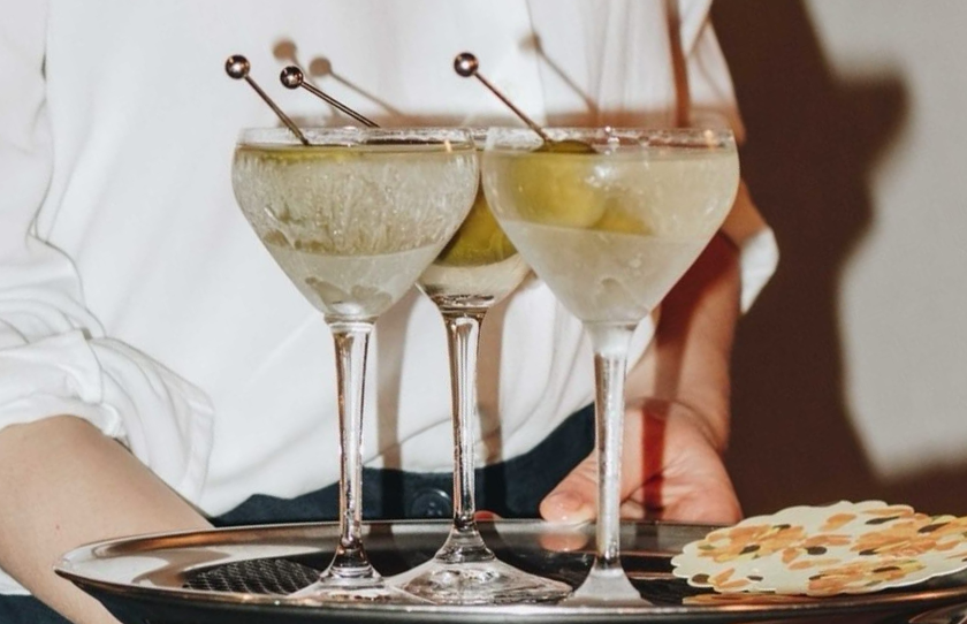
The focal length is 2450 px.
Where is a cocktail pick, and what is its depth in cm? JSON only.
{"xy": [549, 144], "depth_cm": 82.7}
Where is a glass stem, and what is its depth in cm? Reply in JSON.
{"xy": [351, 448], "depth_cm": 88.5}
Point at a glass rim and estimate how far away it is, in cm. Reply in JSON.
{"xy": [617, 132], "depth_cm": 82.4}
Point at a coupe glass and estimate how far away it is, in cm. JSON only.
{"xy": [352, 263], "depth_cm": 85.4}
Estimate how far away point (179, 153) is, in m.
1.066
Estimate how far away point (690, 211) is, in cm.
82.2
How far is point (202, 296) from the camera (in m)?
1.083
